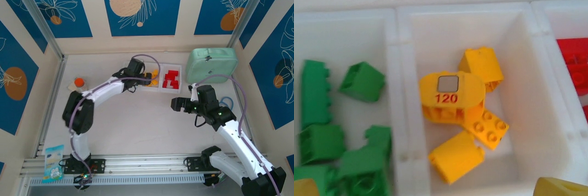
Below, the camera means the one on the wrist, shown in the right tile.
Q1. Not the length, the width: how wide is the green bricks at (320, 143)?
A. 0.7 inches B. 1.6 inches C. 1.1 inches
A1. B

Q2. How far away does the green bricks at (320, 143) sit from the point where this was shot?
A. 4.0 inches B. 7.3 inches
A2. B

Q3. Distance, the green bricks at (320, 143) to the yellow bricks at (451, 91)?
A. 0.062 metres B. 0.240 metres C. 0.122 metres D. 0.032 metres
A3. C

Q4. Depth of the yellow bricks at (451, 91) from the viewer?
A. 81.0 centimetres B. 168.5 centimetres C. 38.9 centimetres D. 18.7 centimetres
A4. D

